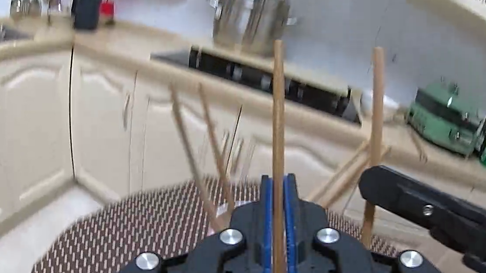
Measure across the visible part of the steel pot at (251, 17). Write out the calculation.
Real size ≈ 28.1 cm
Opposite edges: (213, 22), (288, 14)
Apparent size = √((288 − 213)² + (22 − 14)²) = 75 px
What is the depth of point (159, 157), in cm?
89.6
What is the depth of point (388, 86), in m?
1.204
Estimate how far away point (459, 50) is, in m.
1.067
